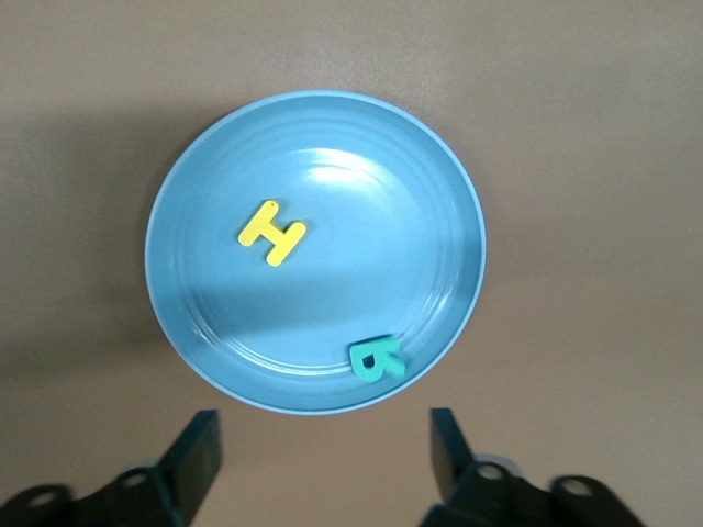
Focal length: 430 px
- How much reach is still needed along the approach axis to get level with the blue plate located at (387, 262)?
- 11.6 centimeters forward.
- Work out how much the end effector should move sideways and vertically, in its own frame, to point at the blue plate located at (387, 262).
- Shift 3.3 centimeters right and 4.8 centimeters up.
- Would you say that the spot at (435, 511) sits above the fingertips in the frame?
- No.
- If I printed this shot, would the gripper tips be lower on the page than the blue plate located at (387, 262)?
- Yes.
